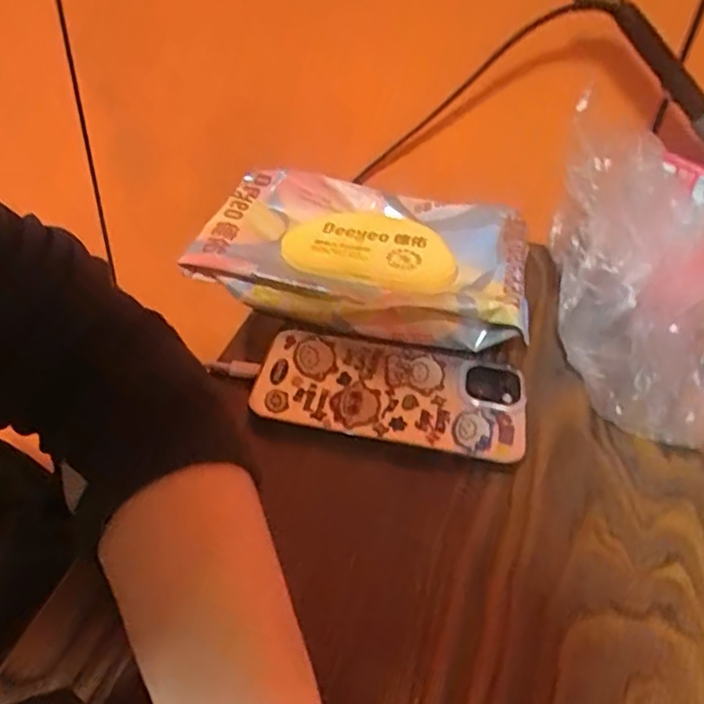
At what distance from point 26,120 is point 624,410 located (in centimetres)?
56.4

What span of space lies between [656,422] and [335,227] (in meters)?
0.236

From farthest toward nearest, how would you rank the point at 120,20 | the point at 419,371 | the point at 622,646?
the point at 120,20 → the point at 419,371 → the point at 622,646

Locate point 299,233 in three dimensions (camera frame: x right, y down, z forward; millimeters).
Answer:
(-35, -80, 452)

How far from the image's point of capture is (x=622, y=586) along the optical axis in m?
0.303

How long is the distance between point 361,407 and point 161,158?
1.041ft

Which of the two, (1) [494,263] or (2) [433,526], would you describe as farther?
(1) [494,263]

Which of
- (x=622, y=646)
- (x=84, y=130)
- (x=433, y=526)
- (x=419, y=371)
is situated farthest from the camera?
(x=84, y=130)

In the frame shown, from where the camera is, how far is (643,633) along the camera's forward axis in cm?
28.7

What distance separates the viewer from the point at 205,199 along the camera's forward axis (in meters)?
0.565

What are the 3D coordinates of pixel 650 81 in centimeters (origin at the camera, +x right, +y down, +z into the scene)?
(20.6, -18.7, 46.1)

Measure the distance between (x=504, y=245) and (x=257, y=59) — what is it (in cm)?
19.7

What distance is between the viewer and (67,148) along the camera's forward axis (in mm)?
609

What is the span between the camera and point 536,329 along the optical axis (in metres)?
0.472

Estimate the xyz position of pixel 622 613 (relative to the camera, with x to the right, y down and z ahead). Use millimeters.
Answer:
(119, 114, 293)

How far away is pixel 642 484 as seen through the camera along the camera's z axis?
35.1 cm

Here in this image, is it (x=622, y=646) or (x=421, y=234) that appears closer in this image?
(x=622, y=646)

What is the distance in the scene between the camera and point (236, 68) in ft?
1.457

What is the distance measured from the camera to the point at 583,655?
0.911 ft

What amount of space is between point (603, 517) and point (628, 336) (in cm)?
11.7

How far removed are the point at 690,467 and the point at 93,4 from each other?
1.677ft

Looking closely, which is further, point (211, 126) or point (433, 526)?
point (211, 126)

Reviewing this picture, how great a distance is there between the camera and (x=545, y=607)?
29.3cm
